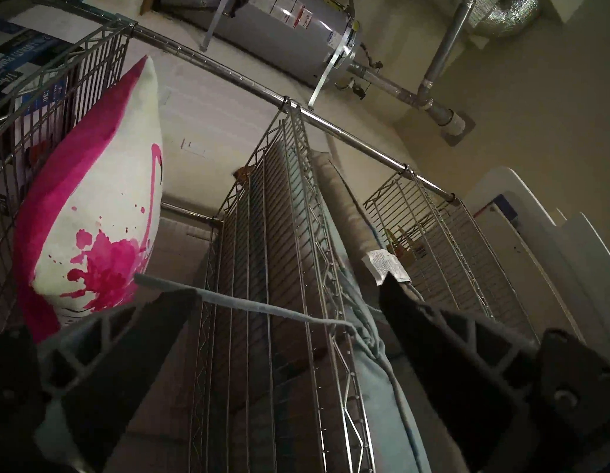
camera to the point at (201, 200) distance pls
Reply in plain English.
974mm or so.
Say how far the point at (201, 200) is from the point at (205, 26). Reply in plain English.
My estimate is 1562mm.
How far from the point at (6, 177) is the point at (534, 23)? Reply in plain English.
That's roughly 3291mm.
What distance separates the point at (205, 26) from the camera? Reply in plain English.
1733mm from the camera.
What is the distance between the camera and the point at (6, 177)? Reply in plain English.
Roughly 307mm from the viewpoint.
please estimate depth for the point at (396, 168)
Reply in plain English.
758mm.
